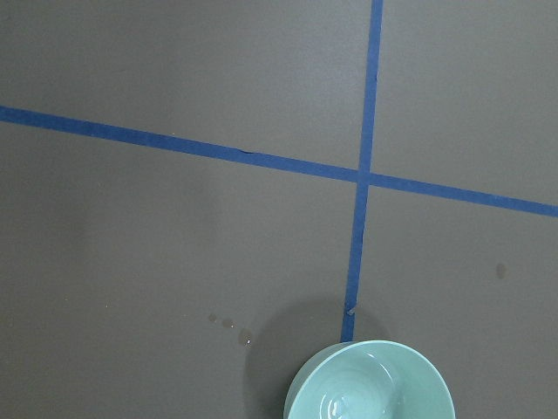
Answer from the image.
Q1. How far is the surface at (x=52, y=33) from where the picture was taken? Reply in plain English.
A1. The surface at (x=52, y=33) sits about 0.277 m away.

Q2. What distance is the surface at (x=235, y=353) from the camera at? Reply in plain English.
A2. Somewhere near 0.289 m.

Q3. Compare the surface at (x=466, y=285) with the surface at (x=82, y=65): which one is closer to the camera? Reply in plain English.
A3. The surface at (x=82, y=65) is nearer.

